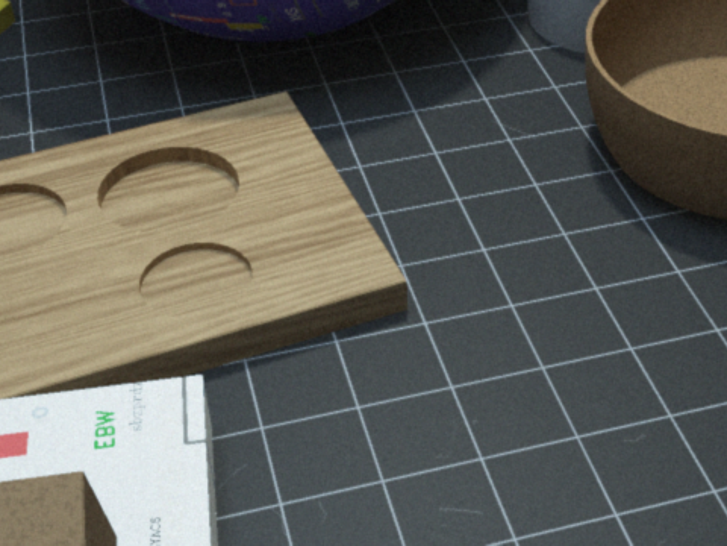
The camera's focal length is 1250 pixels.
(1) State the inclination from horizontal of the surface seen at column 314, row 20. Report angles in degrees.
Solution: 46 degrees
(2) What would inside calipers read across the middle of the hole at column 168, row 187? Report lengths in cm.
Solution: 5 centimetres
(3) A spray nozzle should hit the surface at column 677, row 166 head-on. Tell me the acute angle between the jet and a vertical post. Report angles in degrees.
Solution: 79 degrees
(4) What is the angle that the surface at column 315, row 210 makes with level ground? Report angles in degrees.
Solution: 0 degrees
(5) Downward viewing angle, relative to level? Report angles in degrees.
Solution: 41 degrees
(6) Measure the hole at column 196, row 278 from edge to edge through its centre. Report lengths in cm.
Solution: 4 centimetres
